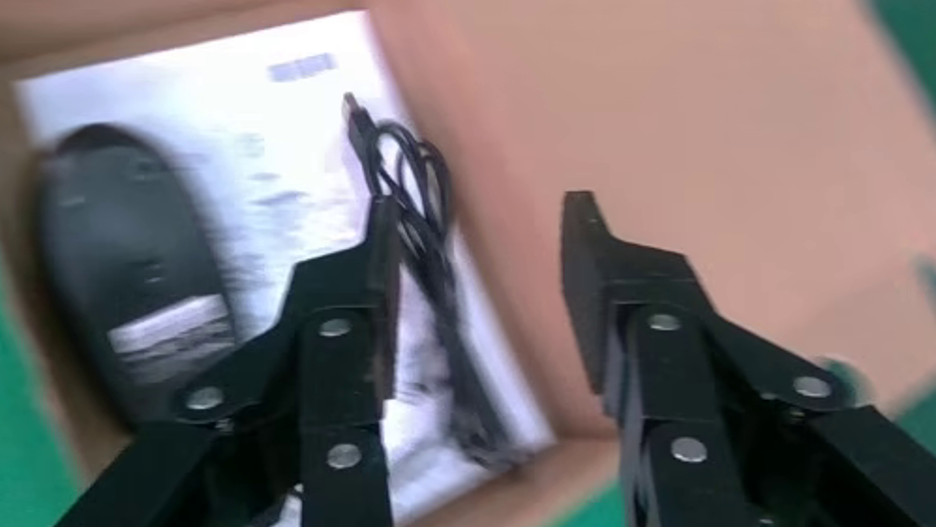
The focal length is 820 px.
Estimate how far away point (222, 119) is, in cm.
33.2
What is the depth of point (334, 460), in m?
0.09
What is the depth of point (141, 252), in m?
0.29
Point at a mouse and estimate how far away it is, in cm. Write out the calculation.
Position in the image: (132, 269)
Opposite edges: (57, 298), (212, 241)
Size in the image = √((212 - 57)² + (298 - 241)²) = 165 px
True size ≈ 5.5 cm
Distance = focal length × true size / size in the image = 820 × 5.5 / 165 = 27.3 cm
